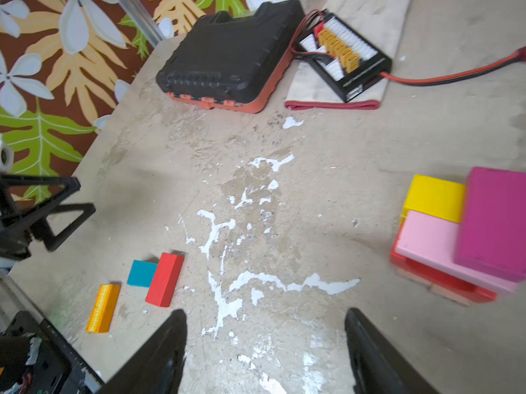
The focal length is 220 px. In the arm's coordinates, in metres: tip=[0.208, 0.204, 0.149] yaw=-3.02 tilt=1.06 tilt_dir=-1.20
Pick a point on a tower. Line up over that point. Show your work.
Tower: pixel (461, 239)
Where the gripper would land: (324, 329)
Offset right in the picture ≈ 0.101 m
Offset up in the picture ≈ 0.040 m
Picture right, in the arm's axes = (cos(yaw), sin(yaw)) = (cos(-3.02), sin(-3.02)) = (-0.993, -0.121)
Picture up, in the arm's axes = (-sin(yaw), cos(yaw)) = (0.121, -0.993)
Move = offset right × picture right + offset up × picture up = 0.101 × (-0.993, -0.121) + 0.040 × (0.121, -0.993) = (-0.095, -0.052) m
Target = tip + move = (0.208, 0.204) + (-0.095, -0.052) = (0.113, 0.152) m
Length of the move = √((-0.095)² + (-0.052)²) = 0.108 m
Already lined up (within 0.02 m)? 0.108 ≥ 0.02, so no
